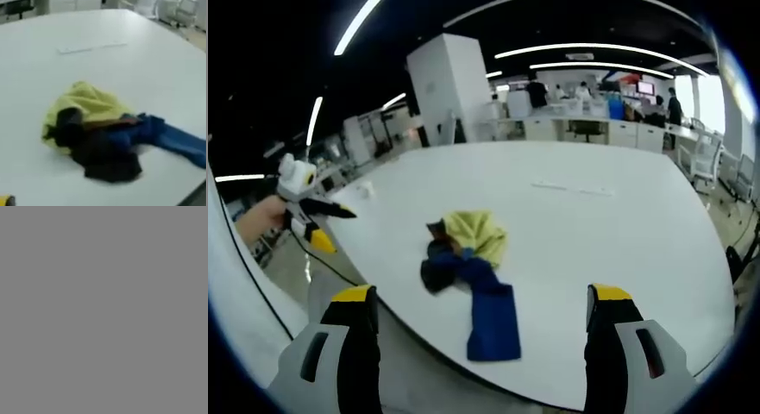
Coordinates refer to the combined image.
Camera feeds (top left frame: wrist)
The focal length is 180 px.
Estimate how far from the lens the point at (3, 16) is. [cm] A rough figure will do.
257 cm

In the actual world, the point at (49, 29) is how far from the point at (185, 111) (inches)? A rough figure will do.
29 in

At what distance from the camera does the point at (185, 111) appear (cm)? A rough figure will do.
45 cm

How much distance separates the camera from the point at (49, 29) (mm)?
805 mm

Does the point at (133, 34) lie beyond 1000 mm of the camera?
no

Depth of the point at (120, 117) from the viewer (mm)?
341 mm

